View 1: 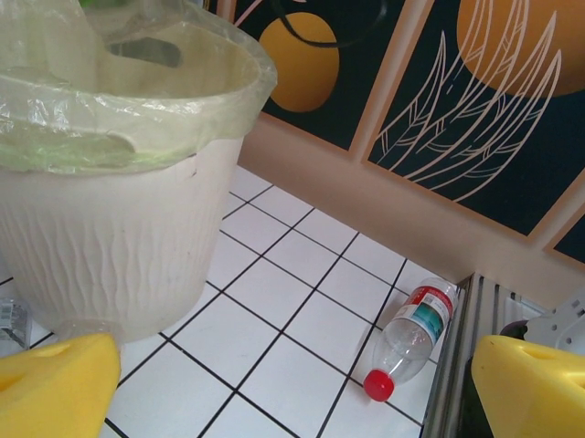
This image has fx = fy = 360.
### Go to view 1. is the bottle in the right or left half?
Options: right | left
right

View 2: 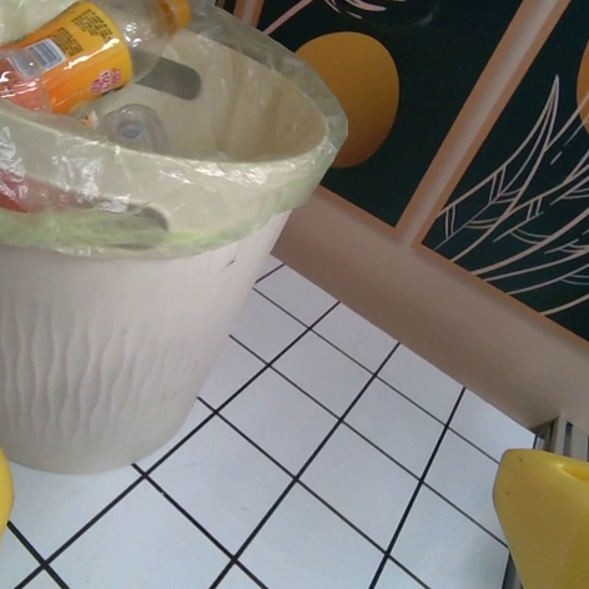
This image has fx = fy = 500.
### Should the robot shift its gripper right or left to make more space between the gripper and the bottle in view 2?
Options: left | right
right

